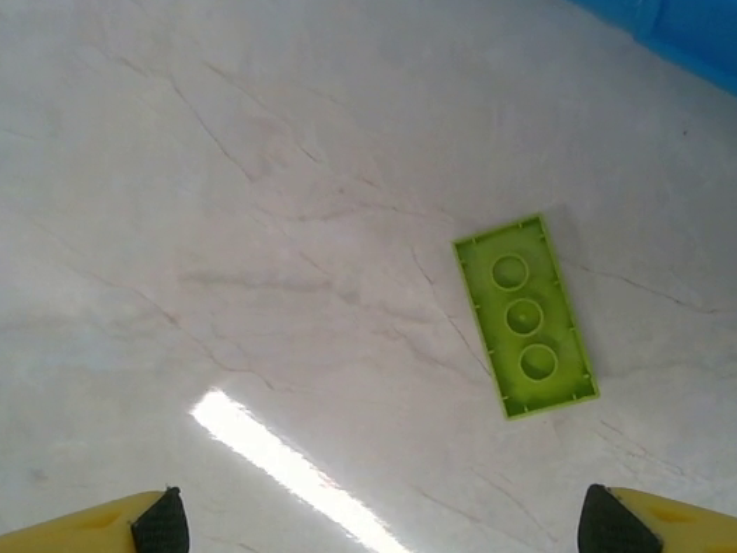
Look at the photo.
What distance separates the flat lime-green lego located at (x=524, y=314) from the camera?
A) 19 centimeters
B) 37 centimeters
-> A
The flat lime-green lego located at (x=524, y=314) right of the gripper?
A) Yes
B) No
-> A
